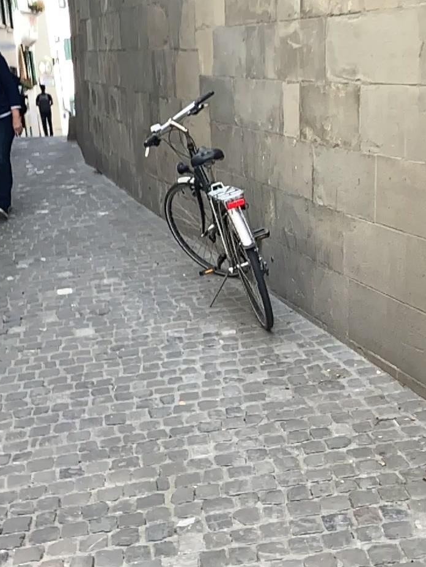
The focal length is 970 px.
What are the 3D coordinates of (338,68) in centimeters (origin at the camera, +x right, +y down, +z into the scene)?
(57, -97, 435)

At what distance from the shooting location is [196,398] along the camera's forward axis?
161 inches

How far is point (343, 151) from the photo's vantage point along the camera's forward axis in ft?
14.4

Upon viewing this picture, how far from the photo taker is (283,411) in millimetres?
3868

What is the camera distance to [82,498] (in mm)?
3335

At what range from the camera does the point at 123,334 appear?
500 cm

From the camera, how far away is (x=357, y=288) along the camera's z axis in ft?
14.4

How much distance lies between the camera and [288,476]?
10.9 ft

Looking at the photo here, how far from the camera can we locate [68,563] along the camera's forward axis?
295 cm

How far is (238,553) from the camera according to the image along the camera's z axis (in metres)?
2.88
